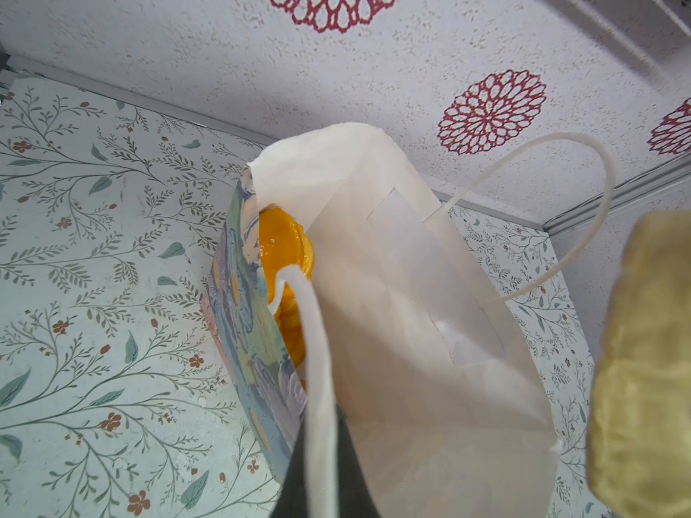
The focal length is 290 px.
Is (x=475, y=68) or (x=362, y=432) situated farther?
(x=475, y=68)

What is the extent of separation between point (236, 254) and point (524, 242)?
797mm

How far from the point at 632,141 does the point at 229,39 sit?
30.81 inches

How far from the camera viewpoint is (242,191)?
0.144 meters

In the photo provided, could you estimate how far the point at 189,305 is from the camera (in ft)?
1.133

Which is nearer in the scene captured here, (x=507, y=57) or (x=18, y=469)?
(x=18, y=469)

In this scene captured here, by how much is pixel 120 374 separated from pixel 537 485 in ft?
1.194

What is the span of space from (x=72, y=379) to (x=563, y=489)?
0.736 metres

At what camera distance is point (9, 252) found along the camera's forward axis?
280 millimetres

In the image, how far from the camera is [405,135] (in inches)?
22.23

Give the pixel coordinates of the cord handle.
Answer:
(318, 358)

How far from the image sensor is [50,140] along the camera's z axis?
335mm

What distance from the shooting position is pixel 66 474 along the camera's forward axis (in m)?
0.249

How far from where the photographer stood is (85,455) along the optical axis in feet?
0.848

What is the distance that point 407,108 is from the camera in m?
0.510

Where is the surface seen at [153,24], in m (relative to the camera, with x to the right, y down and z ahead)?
(-0.250, -0.285, 0.356)

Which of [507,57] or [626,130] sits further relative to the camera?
[626,130]

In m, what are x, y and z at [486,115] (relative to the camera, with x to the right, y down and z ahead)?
(0.253, -0.244, 0.543)
